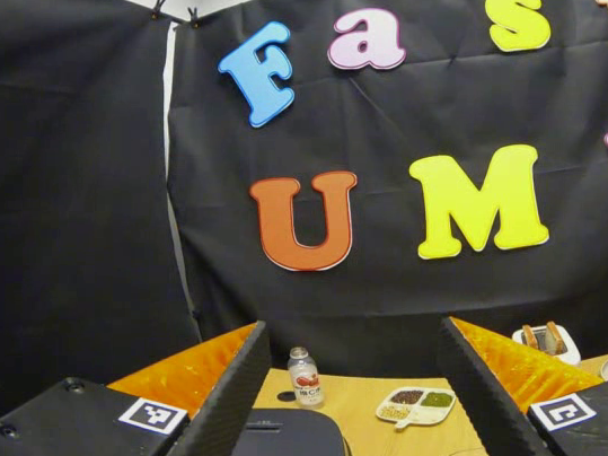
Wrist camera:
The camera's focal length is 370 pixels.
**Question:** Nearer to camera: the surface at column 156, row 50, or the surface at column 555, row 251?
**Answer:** It looks like the surface at column 555, row 251 is nearer.

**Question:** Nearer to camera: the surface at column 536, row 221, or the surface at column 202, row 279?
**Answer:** It looks like the surface at column 536, row 221 is nearer.

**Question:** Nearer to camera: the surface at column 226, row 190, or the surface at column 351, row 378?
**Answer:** It looks like the surface at column 351, row 378 is nearer.

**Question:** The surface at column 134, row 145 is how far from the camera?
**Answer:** About 100.7 cm from the camera.

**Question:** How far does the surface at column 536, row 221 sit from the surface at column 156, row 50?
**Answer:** I'd say 135.2 cm.

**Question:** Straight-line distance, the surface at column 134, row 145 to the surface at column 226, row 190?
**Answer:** They're about 33.8 cm apart.

